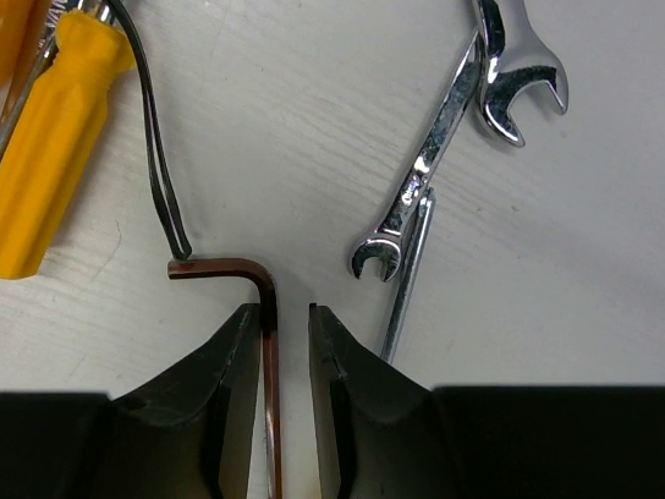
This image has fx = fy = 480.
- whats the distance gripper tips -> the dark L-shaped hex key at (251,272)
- 1.7 cm.
